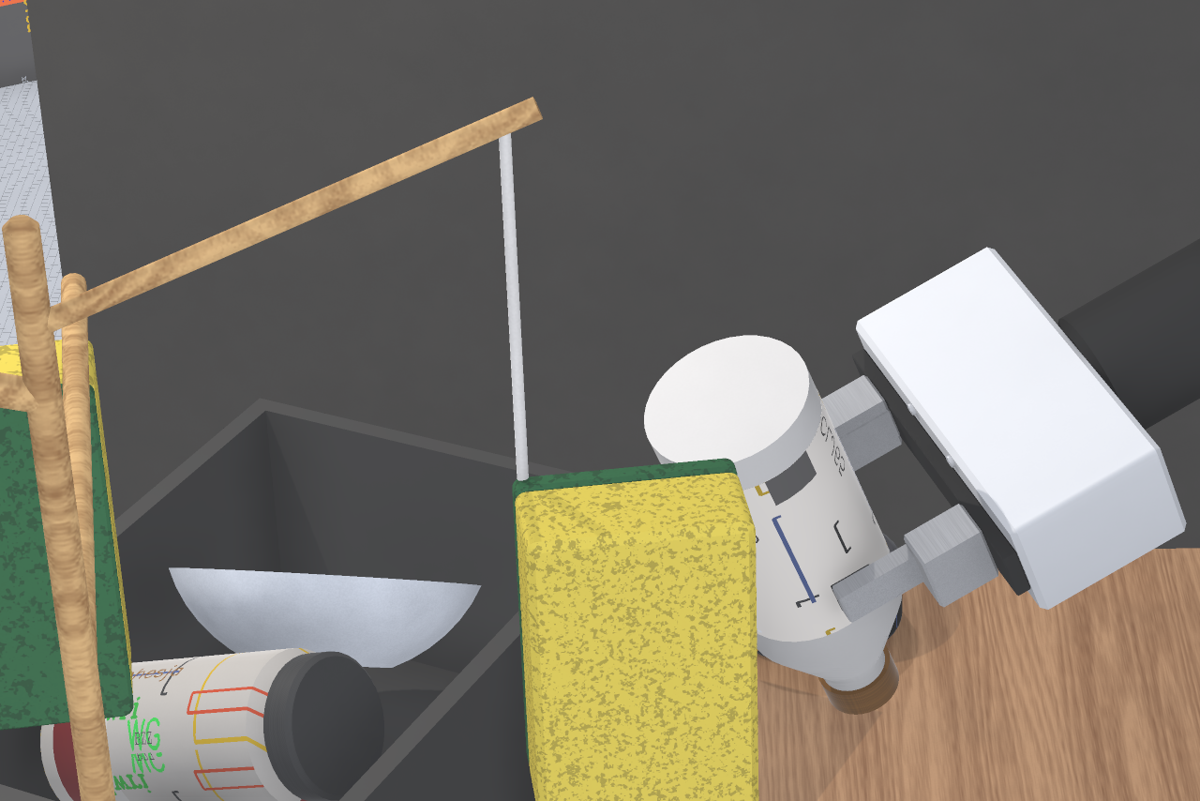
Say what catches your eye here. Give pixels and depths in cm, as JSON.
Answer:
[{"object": "jar", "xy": [235, 730], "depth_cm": 127.2}, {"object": "bottle", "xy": [788, 506], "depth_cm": 118.8}]

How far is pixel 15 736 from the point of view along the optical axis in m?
1.347

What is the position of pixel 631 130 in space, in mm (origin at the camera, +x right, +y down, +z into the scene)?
(17, -145, 1761)

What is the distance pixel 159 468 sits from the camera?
1.872 meters

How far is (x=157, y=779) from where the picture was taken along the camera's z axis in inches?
51.28

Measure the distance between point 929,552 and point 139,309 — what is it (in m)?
0.729

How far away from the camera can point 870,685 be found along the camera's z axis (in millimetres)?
1289

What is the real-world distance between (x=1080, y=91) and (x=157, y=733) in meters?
0.689

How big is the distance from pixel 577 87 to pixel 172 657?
0.449 metres

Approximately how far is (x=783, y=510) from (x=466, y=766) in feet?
0.620

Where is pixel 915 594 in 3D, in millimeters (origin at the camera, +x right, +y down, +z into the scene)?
(149, 91, 1546)

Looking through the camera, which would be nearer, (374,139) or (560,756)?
(560,756)

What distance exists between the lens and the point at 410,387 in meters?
1.842

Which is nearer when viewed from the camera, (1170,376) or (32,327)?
(32,327)

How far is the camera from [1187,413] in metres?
1.841

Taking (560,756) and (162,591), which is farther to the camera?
(162,591)

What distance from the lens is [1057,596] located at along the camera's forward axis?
121.3cm

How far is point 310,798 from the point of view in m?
1.277
